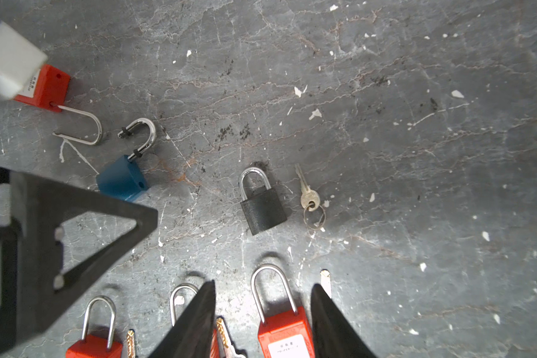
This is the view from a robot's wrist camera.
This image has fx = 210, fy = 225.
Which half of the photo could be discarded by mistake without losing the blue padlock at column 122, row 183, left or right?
Right
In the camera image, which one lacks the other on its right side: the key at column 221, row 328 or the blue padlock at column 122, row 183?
The key
